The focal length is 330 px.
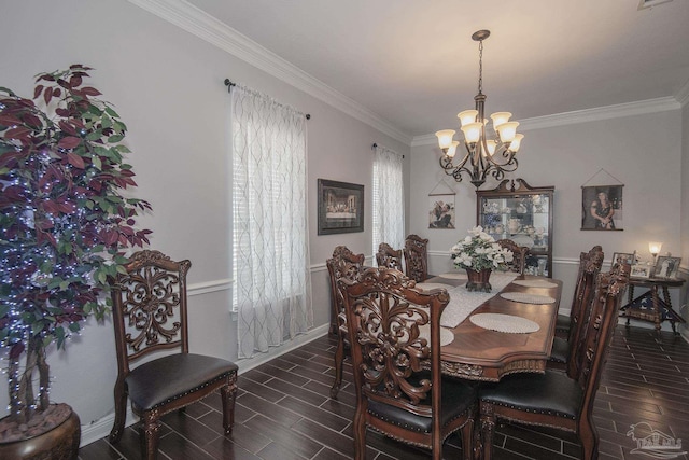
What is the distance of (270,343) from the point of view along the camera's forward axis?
10.3ft

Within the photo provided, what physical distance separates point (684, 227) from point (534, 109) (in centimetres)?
230

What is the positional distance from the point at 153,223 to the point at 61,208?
1024mm

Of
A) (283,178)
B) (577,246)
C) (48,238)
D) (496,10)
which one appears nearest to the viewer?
(48,238)

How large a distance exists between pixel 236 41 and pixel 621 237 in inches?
206

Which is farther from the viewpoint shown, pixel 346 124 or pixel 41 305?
pixel 346 124

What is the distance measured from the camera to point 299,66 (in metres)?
3.32

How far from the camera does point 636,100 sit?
13.7 feet

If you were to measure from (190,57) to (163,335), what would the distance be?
2078 mm

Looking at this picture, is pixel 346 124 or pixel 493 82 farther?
pixel 346 124

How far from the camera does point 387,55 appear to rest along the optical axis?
10.0ft

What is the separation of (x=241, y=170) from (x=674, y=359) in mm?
4594

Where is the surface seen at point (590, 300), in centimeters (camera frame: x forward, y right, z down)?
(201, 152, 43)

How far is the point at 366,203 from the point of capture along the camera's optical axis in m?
4.75

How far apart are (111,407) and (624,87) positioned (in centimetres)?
576

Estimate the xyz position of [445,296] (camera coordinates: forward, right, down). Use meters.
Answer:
(1.29, 0.40, 0.26)

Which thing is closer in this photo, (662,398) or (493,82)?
(662,398)

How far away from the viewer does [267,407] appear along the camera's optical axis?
7.88 feet

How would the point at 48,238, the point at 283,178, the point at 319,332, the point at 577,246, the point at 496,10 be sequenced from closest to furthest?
the point at 48,238, the point at 496,10, the point at 283,178, the point at 319,332, the point at 577,246

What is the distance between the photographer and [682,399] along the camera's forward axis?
8.25 ft

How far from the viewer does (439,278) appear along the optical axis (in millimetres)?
3373

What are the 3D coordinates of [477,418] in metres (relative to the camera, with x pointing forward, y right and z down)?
(1.84, 0.75, 1.07)

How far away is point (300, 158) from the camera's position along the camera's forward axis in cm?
348
